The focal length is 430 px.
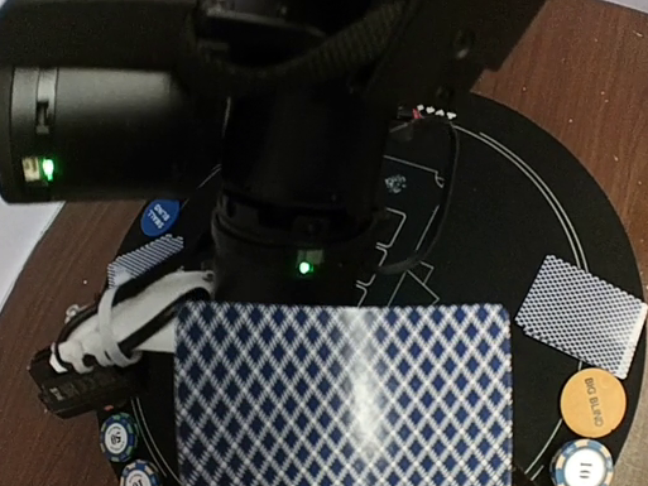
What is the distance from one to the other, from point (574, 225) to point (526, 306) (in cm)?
8.2

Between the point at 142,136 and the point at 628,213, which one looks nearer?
the point at 142,136

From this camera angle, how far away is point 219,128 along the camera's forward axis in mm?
107

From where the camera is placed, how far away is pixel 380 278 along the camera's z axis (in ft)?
1.052

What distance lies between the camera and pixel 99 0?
0.241 feet

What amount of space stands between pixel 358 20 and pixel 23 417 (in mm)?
490

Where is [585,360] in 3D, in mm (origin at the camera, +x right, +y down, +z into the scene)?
(178, 81, 245)

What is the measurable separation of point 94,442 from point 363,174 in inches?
14.01

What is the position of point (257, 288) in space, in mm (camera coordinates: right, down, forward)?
(-23, 15, 143)

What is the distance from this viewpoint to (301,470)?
0.062 meters

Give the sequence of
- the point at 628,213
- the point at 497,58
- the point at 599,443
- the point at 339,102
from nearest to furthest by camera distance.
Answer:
the point at 497,58 < the point at 339,102 < the point at 599,443 < the point at 628,213

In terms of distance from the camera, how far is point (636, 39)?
37.5cm

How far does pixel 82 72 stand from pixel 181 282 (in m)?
0.108

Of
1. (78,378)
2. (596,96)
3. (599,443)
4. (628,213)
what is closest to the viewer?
(78,378)

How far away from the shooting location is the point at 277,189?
127 millimetres

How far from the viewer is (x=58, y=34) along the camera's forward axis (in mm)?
75

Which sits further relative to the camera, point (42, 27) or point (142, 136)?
point (142, 136)

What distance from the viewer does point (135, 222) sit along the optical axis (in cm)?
42.5

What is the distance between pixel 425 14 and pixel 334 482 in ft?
0.287

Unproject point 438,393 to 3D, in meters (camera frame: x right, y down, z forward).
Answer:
(0.019, 0.025, 0.066)

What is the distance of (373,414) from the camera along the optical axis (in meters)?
0.065

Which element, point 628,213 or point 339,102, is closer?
point 339,102

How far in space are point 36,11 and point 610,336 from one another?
339 mm
